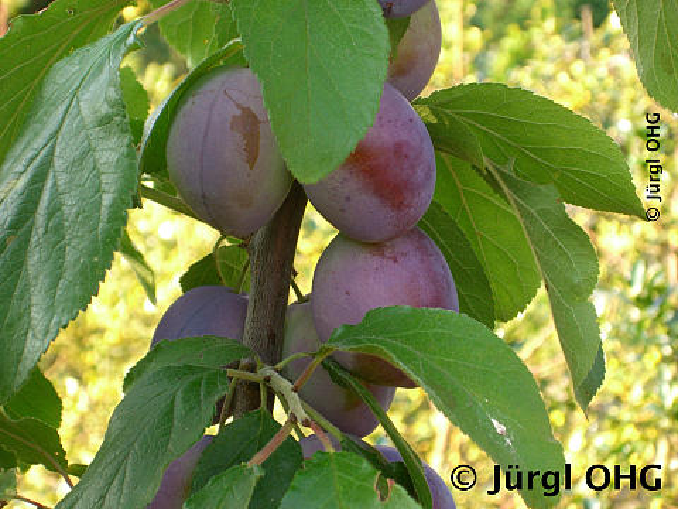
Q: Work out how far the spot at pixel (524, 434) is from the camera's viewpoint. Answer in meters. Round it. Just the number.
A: 0.33
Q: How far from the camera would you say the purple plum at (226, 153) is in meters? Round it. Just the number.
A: 0.36
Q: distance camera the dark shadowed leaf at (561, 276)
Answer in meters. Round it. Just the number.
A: 0.39
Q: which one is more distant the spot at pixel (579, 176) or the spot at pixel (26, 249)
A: spot at pixel (579, 176)
